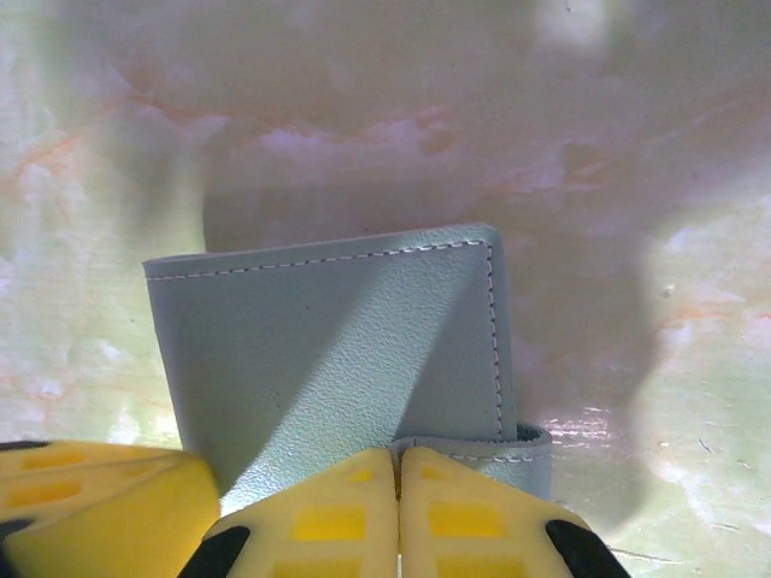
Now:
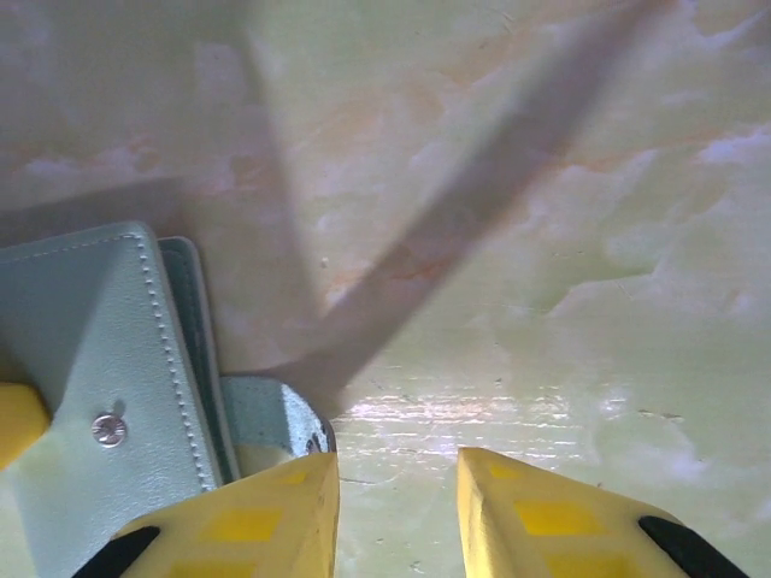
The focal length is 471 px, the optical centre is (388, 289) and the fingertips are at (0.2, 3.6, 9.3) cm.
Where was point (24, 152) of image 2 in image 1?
[264, 119]
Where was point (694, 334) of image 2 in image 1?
out of view
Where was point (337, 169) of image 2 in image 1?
[716, 171]
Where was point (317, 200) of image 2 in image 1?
[677, 210]
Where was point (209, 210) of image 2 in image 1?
[517, 211]
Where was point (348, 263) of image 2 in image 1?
[703, 293]
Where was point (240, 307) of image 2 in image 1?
[535, 338]
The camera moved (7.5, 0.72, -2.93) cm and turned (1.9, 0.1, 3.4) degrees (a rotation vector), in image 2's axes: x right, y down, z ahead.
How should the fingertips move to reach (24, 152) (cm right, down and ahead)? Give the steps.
Same point in image 1: (264, 119)
Lens distortion: small
Corrected for the turn = (264, 119) rotated by (-1.9, -0.1, -3.4) degrees = (255, 144)
Shift in x = 255 - 24 = 231 px
Pixels from centre = 255 - 388 = -133 px
Depth = (focal length * move right - pixels from centre * move ahead) / shift = (471 * 7.5 - (-133) * (-2.93)) / 231 = (3532.5 - 389.69) / 231 = 3142.81 / 231 = 13.6 cm
Right of the camera ~ -10.7 cm
Down from the camera ~ -4.0 cm
Offset = (right, down, depth) - fingertips = (-10.7, -4.0, 13.6) - (0.2, 3.6, 9.3) = (-10.9, -7.6, 4.3) cm
Is that point where the fingertips would close? no
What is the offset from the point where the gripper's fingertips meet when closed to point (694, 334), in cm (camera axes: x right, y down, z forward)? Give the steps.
Same point in image 1: out of view, so can't triangulate
Depth ~ 11.4 cm
Right of the camera = (x - centre x) * depth / focal length = (694 - 388) * 11.4 / 471 = 7.4 cm
Down from the camera = (y - centre y) * depth / focal length = (334 - 289) * 11.4 / 471 = 1.1 cm
Offset = (right, down, depth) - fingertips = (7.4, 1.1, 11.4) - (0.2, 3.6, 9.3) = (7.2, -2.5, 2.1) cm
Is that point where the fingertips would close? no
